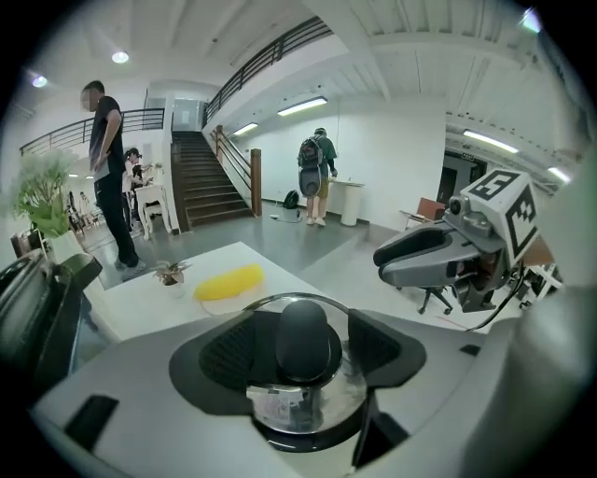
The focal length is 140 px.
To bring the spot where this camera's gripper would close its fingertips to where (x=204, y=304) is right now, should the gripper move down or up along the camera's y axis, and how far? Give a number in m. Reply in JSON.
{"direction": "down", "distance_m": 0.082}

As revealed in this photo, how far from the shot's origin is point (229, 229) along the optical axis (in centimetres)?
202.6

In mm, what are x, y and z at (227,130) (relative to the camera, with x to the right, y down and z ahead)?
(-2417, -3670, 3617)

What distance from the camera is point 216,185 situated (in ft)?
8.796

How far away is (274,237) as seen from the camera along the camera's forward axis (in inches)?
71.71

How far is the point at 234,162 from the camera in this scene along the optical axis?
3261mm

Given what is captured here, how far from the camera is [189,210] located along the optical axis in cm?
203.8

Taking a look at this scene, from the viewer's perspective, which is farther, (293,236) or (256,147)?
(256,147)

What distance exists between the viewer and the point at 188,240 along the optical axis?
63.88 inches

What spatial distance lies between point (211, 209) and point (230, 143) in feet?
6.094

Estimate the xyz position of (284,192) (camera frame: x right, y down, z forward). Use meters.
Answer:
(-0.454, -1.336, 3.716)

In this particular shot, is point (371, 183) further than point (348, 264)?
Yes

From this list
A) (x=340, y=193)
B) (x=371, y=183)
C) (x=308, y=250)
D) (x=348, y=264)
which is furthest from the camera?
(x=340, y=193)

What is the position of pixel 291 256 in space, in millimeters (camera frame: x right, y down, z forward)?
(-94, 149, 1429)

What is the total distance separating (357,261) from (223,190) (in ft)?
9.532

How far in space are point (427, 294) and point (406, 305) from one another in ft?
0.812

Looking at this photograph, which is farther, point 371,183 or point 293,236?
point 371,183

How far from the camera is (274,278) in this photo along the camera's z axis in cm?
36.7

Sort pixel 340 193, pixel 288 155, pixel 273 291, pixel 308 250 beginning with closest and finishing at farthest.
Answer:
pixel 273 291 < pixel 308 250 < pixel 340 193 < pixel 288 155

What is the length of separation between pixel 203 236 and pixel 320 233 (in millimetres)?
1665

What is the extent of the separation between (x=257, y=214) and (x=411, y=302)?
2.783m

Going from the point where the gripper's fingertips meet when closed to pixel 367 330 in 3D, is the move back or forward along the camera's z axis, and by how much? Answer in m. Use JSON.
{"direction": "back", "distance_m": 0.046}

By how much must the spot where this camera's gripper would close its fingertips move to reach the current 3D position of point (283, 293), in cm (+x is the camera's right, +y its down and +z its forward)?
(-4.9, 6.9, 21.0)

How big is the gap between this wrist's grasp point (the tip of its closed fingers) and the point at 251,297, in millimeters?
233

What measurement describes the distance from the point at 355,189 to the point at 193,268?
7.909 feet

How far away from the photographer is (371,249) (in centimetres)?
221.6

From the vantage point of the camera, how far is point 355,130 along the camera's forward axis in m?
2.159
